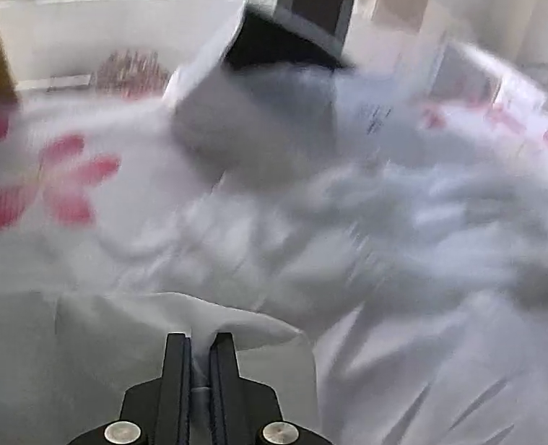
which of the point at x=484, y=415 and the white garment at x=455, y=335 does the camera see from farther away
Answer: the white garment at x=455, y=335
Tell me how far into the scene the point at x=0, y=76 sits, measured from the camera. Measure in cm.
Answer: 30.2 cm
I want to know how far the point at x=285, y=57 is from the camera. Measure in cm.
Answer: 38.0 cm
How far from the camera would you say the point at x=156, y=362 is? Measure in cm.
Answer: 12.2 cm
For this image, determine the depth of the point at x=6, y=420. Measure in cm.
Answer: 13.9 cm
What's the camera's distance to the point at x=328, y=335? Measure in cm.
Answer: 21.9 cm
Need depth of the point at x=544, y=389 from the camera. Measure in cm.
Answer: 22.2 cm
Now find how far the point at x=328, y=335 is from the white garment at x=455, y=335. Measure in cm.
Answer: 8.1 cm
